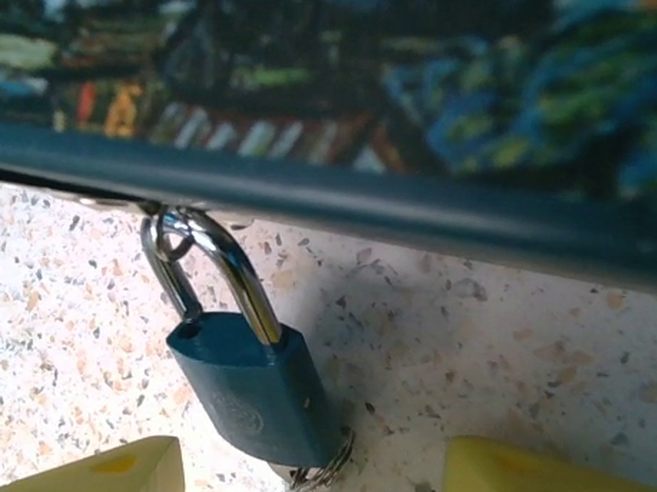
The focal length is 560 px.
Depth-wise, pixel x=75, y=405 exceeds pixel x=641, y=395 by 0.047 m.
distance from pixel x=408, y=395 to the padlock at x=252, y=386 is roughly 0.032 m
In the comparison between pixel x=88, y=269 and the padlock at x=252, y=386, the closer to the camera is the padlock at x=252, y=386.
